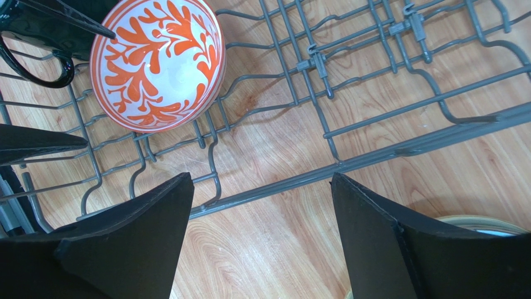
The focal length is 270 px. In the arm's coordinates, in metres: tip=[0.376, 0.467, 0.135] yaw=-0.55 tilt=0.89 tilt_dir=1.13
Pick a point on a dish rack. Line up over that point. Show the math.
Dish rack: pixel (469, 128)
Going straight down, the gripper lands at: (278, 166)
Offset right in the picture ≈ 0.167 m
Offset up in the picture ≈ 0.034 m
Picture right, in the arm's axes = (cos(yaw), sin(yaw)) = (cos(-0.55), sin(-0.55)) = (0.853, -0.523)
Picture up, in the arm's axes = (-sin(yaw), cos(yaw)) = (0.523, 0.853)
Move = offset right * picture right + offset up * picture up = 0.167 * (0.853, -0.523) + 0.034 * (0.523, 0.853) = (0.160, -0.058) m
New position = tip + move = (0.376, 0.467) + (0.160, -0.058) = (0.536, 0.409) m
Distance to move = sqrt(0.160^2 + (-0.058)^2) = 0.170 m
Lined up before moving (within 0.02 m)? 0.170 >= 0.02, so no
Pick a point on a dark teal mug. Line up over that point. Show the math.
Dark teal mug: pixel (28, 26)
Going straight down, the gripper lands at: (278, 166)
Offset right in the picture ≈ -0.191 m
Offset up in the picture ≈ 0.115 m
Picture right, in the arm's axes = (cos(yaw), sin(yaw)) = (cos(-0.55), sin(-0.55)) = (0.853, -0.523)
Picture up, in the arm's axes = (-sin(yaw), cos(yaw)) = (0.523, 0.853)
Move = offset right * picture right + offset up * picture up = -0.191 * (0.853, -0.523) + 0.115 * (0.523, 0.853) = (-0.103, 0.198) m
New position = tip + move = (0.376, 0.467) + (-0.103, 0.198) = (0.273, 0.665) m
Distance to move = sqrt((-0.103)^2 + 0.198^2) = 0.223 m
Lined up before moving (within 0.02 m)? 0.223 >= 0.02, so no
